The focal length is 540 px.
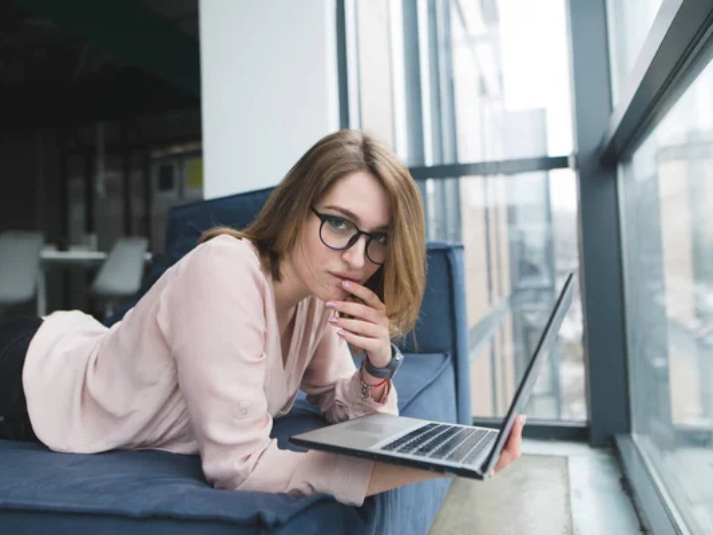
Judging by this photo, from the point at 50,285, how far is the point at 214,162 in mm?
6988

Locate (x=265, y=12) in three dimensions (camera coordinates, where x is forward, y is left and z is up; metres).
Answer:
(2.68, 0.45, 1.26)

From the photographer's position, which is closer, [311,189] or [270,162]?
[311,189]

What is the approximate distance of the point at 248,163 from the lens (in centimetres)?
272

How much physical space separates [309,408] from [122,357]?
53cm

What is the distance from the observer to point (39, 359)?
114cm

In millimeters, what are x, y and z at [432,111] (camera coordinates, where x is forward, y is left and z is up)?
(2659, -376, 769)

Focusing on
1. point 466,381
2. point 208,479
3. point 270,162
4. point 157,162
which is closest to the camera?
point 208,479

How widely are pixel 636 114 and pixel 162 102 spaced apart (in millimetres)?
5639

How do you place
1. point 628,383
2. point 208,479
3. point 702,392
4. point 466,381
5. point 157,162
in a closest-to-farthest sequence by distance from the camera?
1. point 208,479
2. point 702,392
3. point 466,381
4. point 628,383
5. point 157,162

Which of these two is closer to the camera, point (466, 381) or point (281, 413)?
point (281, 413)

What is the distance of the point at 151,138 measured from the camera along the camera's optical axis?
8575 millimetres

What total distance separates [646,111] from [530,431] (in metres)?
1.42

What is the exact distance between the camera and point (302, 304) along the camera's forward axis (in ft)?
3.83

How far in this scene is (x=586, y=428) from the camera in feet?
7.34

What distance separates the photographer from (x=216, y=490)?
744mm

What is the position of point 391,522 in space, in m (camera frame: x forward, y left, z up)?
(0.89, -0.06, -0.42)

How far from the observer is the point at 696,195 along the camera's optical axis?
1147 millimetres

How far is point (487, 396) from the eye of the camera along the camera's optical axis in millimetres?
2460

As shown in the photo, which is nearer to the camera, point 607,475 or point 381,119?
point 607,475

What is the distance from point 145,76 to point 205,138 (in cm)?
399

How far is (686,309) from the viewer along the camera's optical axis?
1241 mm

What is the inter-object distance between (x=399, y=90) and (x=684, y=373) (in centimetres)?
198
